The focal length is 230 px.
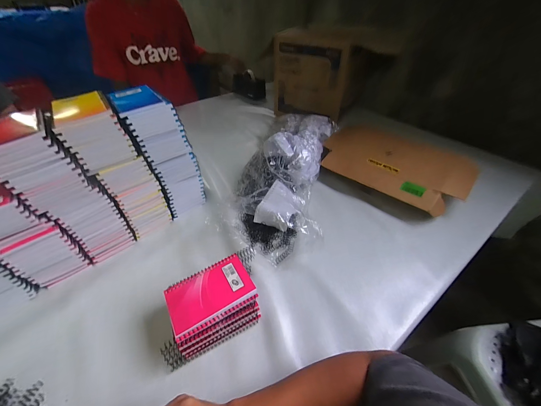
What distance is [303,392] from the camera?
0.937 ft

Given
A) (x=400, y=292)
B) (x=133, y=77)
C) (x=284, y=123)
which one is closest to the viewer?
(x=400, y=292)

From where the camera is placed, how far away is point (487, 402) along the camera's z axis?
0.50m

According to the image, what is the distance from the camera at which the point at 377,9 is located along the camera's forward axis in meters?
1.02

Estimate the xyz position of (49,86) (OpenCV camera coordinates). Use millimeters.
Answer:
(-1432, -750, 1477)

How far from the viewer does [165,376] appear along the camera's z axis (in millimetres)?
345

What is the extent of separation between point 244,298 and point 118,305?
0.25m

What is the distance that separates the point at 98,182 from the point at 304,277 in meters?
0.43

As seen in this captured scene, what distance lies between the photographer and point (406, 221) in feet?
1.76

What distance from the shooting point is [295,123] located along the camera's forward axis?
2.423 ft

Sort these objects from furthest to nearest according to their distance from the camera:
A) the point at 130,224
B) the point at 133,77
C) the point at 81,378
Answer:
the point at 133,77 > the point at 130,224 > the point at 81,378

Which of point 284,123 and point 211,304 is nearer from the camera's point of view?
point 211,304

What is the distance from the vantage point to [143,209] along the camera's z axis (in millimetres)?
516

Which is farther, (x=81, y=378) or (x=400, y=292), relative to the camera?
(x=400, y=292)

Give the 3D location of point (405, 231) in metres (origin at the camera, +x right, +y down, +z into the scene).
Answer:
(0.312, 0.066, 0.528)

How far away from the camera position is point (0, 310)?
1.382 feet

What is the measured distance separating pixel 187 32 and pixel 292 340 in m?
1.34

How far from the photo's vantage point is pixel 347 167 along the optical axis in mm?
630

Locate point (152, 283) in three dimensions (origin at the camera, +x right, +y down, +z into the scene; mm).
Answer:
(-237, 162, 458)

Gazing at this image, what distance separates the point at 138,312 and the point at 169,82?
1042 mm

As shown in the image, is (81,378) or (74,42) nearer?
(81,378)

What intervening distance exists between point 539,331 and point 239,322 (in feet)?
2.23

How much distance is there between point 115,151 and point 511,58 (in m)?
1.09
